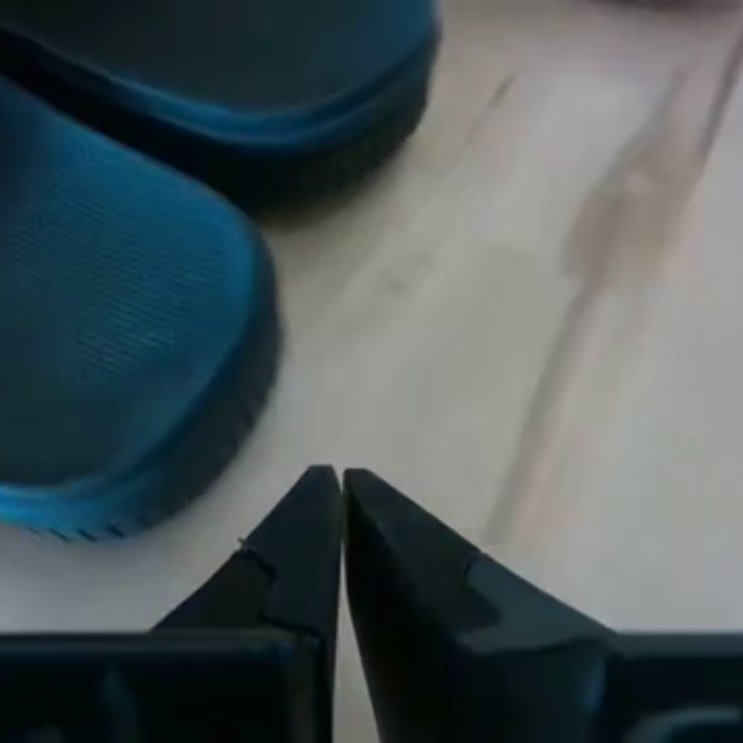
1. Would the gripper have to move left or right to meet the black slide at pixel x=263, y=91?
Left
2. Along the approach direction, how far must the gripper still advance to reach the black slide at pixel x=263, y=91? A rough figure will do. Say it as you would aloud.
Fifty-six millimetres
